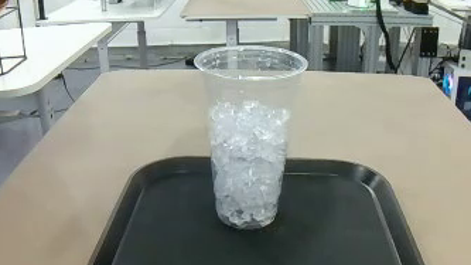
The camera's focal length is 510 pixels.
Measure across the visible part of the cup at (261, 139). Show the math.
Real size ≈ 15.8 cm
Edges: (249, 45), (273, 221)
Apparent size = √((273 − 249)² + (221 − 45)²) = 178 px
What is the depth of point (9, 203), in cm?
51.0
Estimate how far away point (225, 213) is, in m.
0.452
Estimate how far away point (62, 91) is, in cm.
296.6
